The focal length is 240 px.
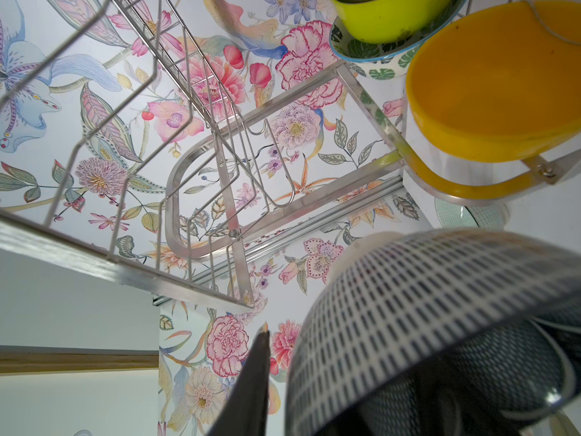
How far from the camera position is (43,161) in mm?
429

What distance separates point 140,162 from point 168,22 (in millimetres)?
255

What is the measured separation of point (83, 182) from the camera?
485 millimetres

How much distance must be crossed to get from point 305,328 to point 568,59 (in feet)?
0.731

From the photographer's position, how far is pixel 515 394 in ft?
0.337

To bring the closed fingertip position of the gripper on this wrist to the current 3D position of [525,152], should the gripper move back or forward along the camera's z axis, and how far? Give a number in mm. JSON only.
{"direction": "forward", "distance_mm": 50}

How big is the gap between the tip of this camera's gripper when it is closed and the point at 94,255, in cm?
7.8

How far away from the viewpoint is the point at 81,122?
39.8cm

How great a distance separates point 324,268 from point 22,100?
2.395 ft

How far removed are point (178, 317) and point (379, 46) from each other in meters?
0.943

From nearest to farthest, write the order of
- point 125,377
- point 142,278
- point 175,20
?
point 142,278 < point 175,20 < point 125,377

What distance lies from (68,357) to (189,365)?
1.370 metres

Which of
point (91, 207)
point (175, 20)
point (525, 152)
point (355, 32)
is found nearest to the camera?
point (525, 152)

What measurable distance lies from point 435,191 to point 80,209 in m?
0.674

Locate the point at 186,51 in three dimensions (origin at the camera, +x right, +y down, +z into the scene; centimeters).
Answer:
(-16.1, -24.2, 36.2)

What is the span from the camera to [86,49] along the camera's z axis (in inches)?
12.87

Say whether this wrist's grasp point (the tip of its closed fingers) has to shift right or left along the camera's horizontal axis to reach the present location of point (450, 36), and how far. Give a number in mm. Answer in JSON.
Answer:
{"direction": "right", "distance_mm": 122}

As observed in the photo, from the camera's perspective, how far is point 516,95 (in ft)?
0.566

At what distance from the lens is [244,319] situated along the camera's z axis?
0.790 meters

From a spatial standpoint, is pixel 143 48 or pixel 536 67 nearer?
pixel 536 67

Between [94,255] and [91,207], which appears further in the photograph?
[91,207]

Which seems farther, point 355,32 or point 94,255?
point 355,32

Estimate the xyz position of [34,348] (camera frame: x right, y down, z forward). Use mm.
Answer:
(-1497, 712, 1424)

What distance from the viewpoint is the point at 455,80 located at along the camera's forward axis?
183 millimetres

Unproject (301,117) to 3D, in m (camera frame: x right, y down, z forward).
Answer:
(0.022, -0.204, 0.515)

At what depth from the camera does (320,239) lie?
81.2 centimetres

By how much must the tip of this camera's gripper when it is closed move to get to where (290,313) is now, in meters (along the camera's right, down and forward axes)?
(0.002, 0.223, 0.653)
